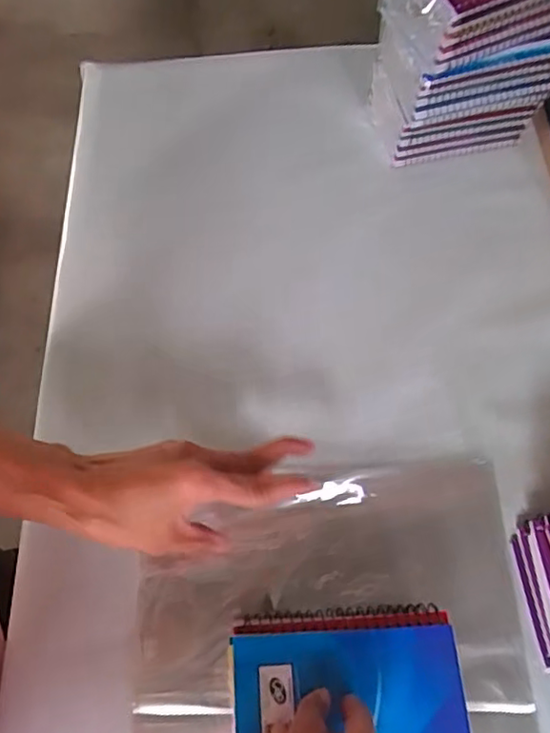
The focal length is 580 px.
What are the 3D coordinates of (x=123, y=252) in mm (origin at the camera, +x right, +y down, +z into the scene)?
(-143, -107, 542)

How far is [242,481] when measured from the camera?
0.368 meters

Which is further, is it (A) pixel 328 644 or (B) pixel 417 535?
(B) pixel 417 535

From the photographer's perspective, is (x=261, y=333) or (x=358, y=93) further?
(x=358, y=93)

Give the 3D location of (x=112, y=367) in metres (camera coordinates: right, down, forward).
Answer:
(-0.137, 0.001, 0.490)

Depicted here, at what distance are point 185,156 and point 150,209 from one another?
0.075 metres

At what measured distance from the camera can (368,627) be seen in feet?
1.176

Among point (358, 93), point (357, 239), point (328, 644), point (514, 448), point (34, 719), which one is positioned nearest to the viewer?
point (328, 644)

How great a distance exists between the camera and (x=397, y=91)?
563mm

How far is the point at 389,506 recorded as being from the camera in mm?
444

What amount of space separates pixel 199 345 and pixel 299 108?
1.048 feet

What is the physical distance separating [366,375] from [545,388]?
149 millimetres

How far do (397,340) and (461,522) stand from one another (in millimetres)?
163

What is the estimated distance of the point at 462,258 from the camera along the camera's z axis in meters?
0.555

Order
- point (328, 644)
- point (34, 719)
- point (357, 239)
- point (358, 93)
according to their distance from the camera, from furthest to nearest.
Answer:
1. point (358, 93)
2. point (357, 239)
3. point (34, 719)
4. point (328, 644)

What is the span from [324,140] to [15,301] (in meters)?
1.028

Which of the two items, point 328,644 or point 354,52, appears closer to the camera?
point 328,644

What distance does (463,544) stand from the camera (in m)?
0.431

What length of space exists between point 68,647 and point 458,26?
53.7 centimetres

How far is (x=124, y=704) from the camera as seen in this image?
1.277 ft

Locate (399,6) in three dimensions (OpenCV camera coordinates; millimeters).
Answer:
(106, -305, 484)

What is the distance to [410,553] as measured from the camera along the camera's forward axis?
431 mm

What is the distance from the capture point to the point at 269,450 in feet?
1.306
